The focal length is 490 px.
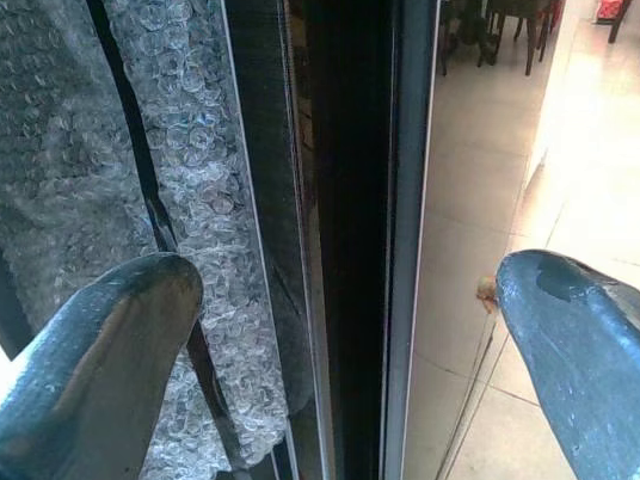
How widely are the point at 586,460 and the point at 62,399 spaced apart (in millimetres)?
73

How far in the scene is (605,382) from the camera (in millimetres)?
67

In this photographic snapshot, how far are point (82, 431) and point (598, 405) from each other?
0.229ft

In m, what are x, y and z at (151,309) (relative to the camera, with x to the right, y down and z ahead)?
(-0.027, 0.011, 0.078)

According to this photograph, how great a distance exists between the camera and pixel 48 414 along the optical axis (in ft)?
0.19

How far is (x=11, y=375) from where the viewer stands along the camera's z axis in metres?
0.06

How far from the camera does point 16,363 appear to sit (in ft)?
0.21

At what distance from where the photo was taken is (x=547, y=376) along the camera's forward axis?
83mm

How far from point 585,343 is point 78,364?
0.07m

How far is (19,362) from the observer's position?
0.207 ft

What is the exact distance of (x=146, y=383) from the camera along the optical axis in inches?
3.02

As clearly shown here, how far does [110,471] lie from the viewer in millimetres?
66

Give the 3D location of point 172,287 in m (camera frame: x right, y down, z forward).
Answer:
(-0.027, 0.009, 0.089)

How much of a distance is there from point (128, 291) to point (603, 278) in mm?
75

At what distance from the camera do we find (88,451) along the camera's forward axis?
6.1 centimetres

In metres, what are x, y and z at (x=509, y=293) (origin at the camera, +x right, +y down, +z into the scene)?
(0.038, 0.011, 0.097)

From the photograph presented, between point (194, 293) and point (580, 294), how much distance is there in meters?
0.07

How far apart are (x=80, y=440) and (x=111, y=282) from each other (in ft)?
0.08
